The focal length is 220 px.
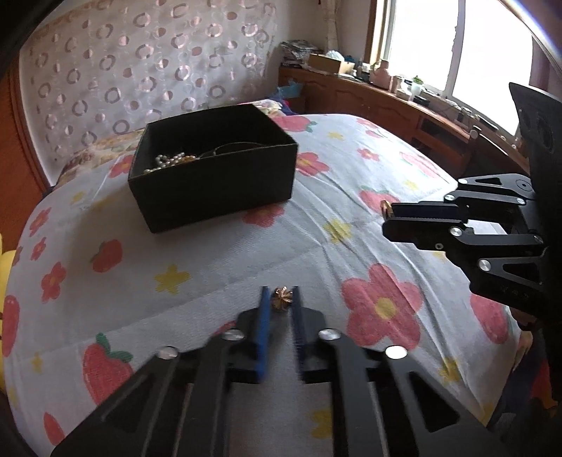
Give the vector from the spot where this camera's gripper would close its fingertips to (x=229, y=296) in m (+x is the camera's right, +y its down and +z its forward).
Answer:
(-0.032, 0.002, 0.001)

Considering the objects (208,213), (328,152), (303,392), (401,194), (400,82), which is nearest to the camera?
(303,392)

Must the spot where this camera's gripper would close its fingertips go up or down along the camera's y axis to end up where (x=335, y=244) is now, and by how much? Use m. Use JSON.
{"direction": "up", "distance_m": 0.030}

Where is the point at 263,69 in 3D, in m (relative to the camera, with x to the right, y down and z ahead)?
(-0.167, -1.639, 1.621)

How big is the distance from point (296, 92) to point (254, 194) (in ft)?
6.14

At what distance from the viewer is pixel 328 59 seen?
1248mm

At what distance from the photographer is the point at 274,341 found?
0.377ft

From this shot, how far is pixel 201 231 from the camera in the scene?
0.17 meters

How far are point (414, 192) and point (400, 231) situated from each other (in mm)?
152

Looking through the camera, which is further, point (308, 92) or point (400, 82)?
point (308, 92)

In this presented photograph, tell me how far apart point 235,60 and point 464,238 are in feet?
7.09

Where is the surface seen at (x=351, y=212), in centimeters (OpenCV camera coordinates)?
(6.5, -2.4, 19.0)

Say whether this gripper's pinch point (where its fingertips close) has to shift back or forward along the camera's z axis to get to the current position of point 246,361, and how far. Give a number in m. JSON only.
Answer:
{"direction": "back", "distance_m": 0.061}

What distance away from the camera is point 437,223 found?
0.10 m

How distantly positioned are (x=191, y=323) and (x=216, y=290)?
28mm

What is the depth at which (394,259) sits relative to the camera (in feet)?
0.52

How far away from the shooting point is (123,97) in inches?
44.97

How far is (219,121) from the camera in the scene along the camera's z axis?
0.715 ft

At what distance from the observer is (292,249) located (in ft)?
0.52

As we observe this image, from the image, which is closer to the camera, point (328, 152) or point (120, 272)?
point (120, 272)

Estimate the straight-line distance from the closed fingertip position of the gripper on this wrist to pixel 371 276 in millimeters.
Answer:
70

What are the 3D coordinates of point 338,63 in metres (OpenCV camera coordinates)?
(0.448, -1.353, 1.218)

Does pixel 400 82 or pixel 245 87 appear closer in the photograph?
pixel 400 82

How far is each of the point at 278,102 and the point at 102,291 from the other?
140.4 cm

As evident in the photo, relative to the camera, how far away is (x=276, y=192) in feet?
0.60

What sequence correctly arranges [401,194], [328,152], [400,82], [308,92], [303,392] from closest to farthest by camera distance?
1. [303,392]
2. [401,194]
3. [328,152]
4. [400,82]
5. [308,92]

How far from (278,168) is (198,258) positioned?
0.296 feet
